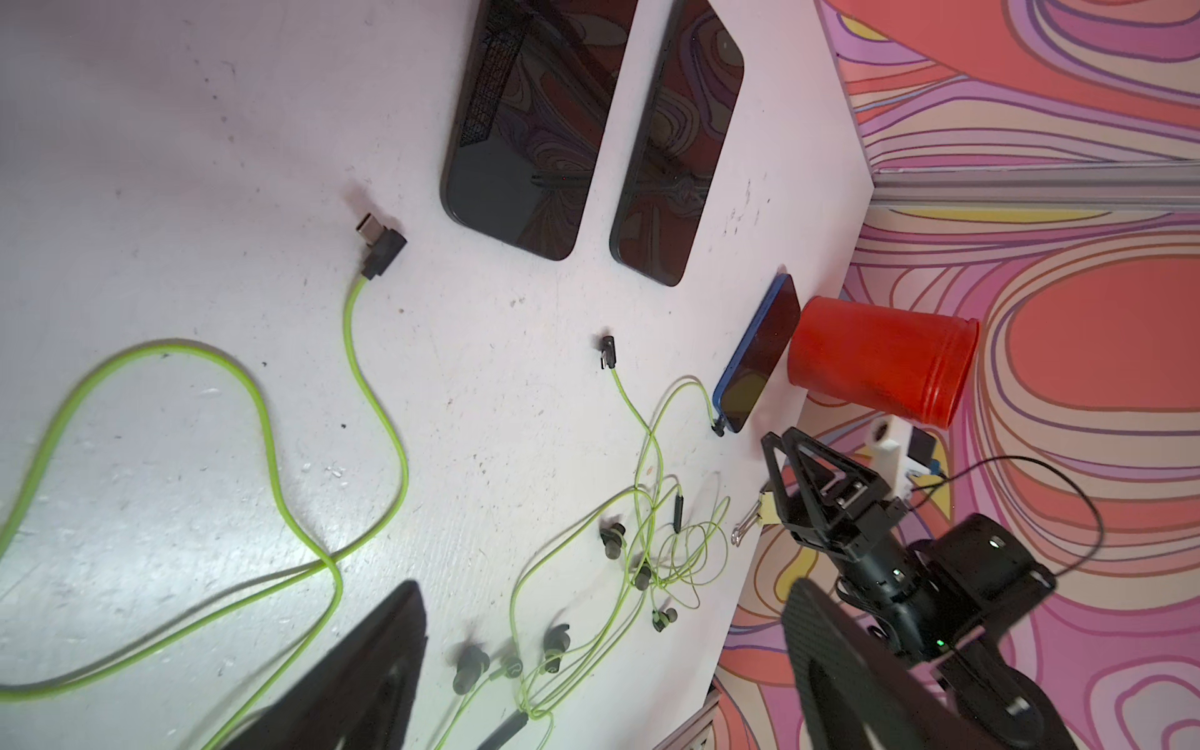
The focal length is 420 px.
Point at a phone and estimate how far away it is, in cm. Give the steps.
Position in the image: (777, 319)
Opposite edges: (724, 417), (794, 287)
Apparent size = sqrt((794 - 724)**2 + (417 - 287)**2) = 148 px
True size ~ 14.6 cm
Depth = focal length * true size / apparent size = 420 * 14.6 / 148 = 41.4 cm
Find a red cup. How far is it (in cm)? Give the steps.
Position in the image: (889, 360)
Opposite edges: (866, 405), (893, 309)
Apparent size = sqrt((893 - 866)**2 + (405 - 309)**2) = 100 px
True size ~ 9.8 cm
Depth = focal length * true size / apparent size = 420 * 9.8 / 100 = 41.2 cm
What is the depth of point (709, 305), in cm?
34.2
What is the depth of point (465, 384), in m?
0.204
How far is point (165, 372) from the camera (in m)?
0.130
